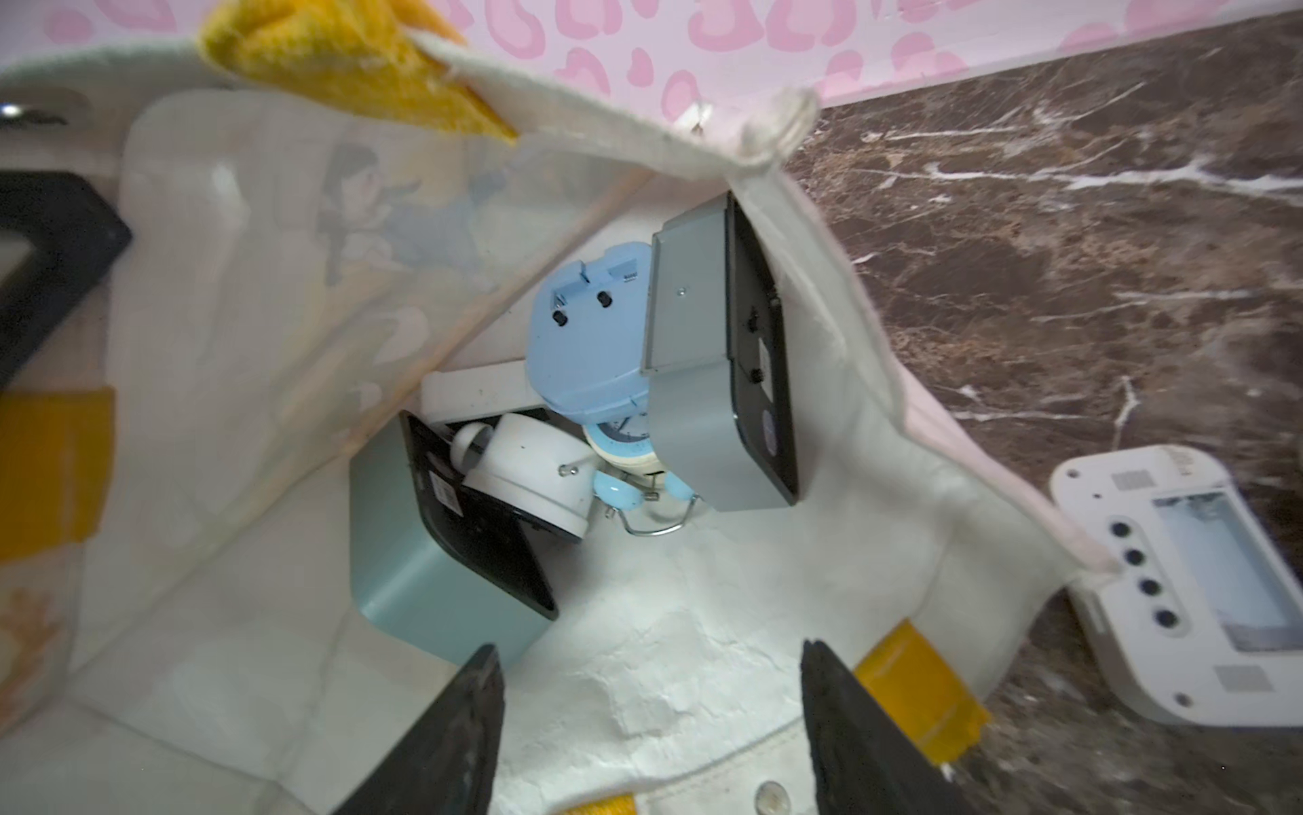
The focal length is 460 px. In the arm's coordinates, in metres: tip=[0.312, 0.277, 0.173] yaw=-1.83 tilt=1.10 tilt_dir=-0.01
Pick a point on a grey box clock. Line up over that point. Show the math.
Grey box clock: pixel (704, 367)
Where the gripper would land: (785, 702)
Error right in the image ≈ 0.001 m
Error up in the image ≈ 0.108 m
Image right, in the arm's axes = (cos(yaw), sin(yaw)) = (cos(-1.83), sin(-1.83)) = (-0.256, -0.967)
Image up, in the arm's axes = (-sin(yaw), cos(yaw)) = (0.967, -0.256)
Move = error right * image right + error up * image up = 0.001 * (-0.256, -0.967) + 0.108 * (0.967, -0.256) = (0.104, -0.029) m
Target = tip + move = (0.312, 0.277) + (0.104, -0.029) = (0.416, 0.248) m
Distance to move = sqrt(0.104^2 + (-0.029)^2) = 0.108 m
Lined up before the move (within 0.02 m)? 0.108 >= 0.02, so no
